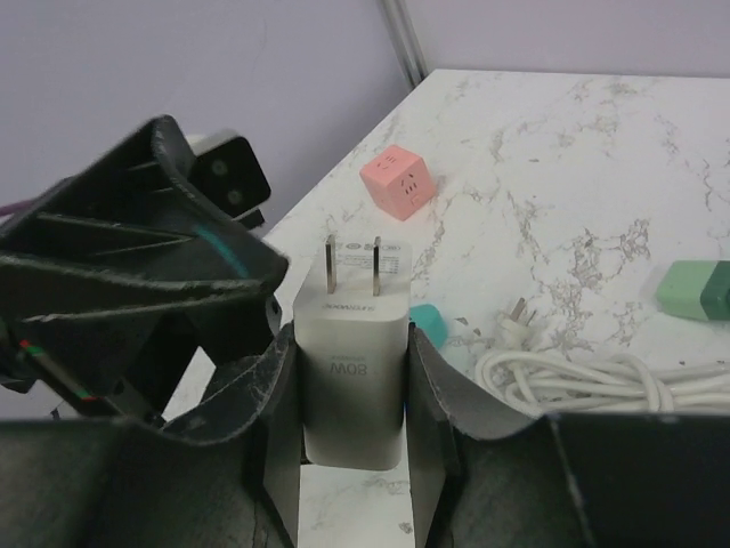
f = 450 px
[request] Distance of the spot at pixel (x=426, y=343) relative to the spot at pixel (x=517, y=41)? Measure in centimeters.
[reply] About 64.2 cm.
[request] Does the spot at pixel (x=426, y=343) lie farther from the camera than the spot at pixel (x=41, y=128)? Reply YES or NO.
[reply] NO.
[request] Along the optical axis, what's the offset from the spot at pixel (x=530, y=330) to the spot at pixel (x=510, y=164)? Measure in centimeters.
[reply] About 14.6 cm.
